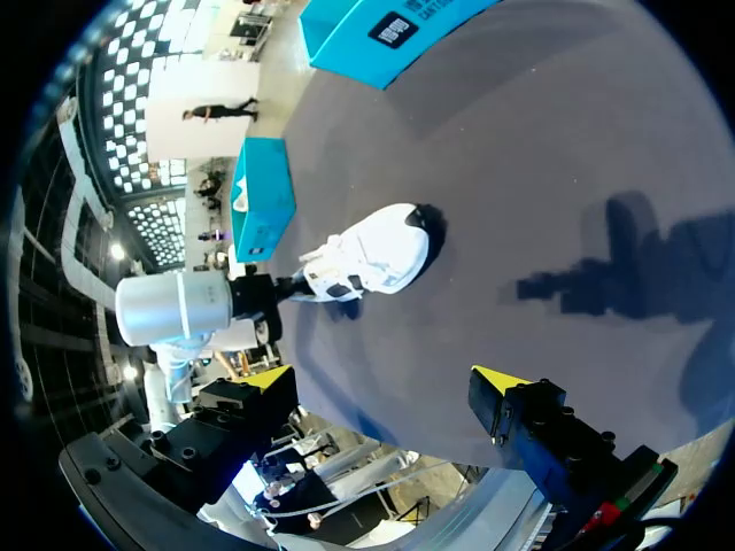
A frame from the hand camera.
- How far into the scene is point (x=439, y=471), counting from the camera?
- 1.445 m
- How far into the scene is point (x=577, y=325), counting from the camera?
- 0.186 m
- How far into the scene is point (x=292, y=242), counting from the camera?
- 0.671 m
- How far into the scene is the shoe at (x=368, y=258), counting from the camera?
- 0.309 m
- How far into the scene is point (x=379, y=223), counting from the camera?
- 0.294 m
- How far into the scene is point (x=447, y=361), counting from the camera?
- 0.323 m
